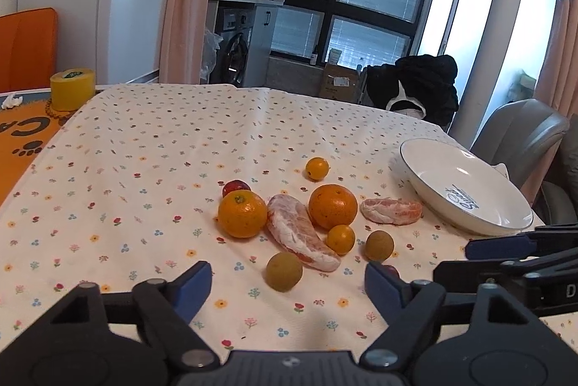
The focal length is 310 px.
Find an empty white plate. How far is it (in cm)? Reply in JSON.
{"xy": [461, 188], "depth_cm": 40.5}
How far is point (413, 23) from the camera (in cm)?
236.0
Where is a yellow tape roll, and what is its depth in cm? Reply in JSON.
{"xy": [72, 89], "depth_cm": 37.4}
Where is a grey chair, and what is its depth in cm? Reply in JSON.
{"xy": [520, 138], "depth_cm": 100.1}
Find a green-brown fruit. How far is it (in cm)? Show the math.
Pixel: (284, 271)
Edge pixels: (270, 286), (296, 256)
Apparent span = √((296 - 270)² + (286 - 256)²) = 40 px
Actual span ≈ 2.8 cm
Distance from the camera = focal length · actual span / apparent span = 310 · 2.8 / 40 = 21.7 cm
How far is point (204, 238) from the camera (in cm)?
23.8
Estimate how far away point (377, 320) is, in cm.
20.8
